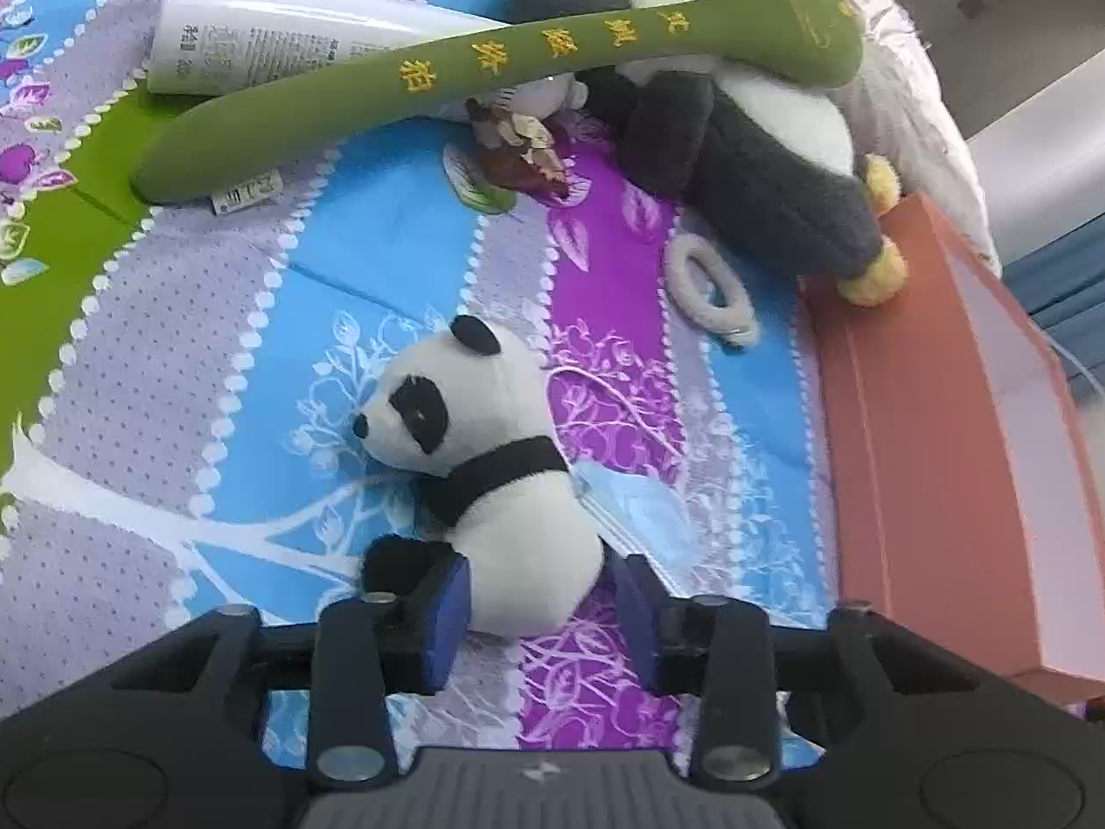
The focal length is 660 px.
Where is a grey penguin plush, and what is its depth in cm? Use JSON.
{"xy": [747, 133], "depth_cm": 34.5}
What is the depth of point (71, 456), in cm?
16.0
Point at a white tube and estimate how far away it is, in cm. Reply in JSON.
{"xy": [259, 37], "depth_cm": 22.1}
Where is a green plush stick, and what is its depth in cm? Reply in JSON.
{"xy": [477, 59], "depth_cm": 25.5}
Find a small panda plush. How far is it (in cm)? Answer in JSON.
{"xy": [512, 473], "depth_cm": 20.1}
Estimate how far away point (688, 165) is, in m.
0.36
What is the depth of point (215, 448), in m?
0.19
